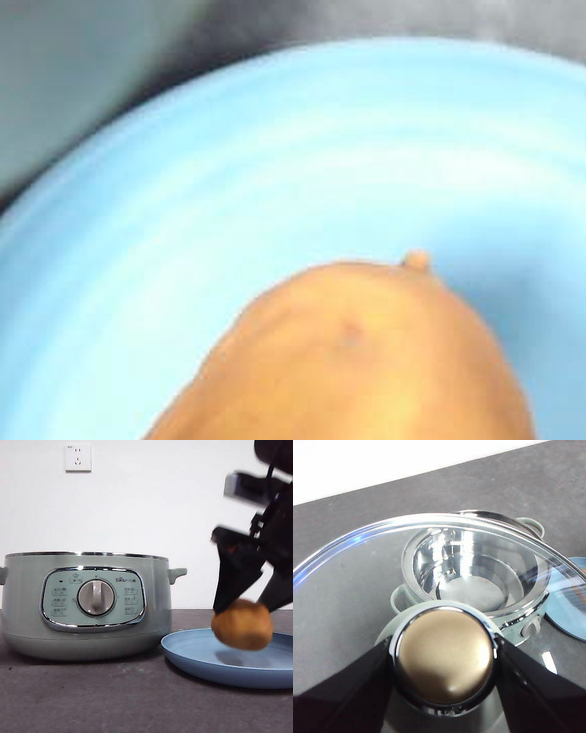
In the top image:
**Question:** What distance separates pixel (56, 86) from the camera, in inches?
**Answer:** 7.3 in

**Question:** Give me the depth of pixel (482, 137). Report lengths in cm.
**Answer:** 20.4 cm

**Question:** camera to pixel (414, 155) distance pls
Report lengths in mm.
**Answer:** 208 mm

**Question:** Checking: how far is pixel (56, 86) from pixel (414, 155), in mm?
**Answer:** 78 mm

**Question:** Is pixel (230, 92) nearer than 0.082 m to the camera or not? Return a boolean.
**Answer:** false

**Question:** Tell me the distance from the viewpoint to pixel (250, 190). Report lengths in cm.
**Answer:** 21.0 cm

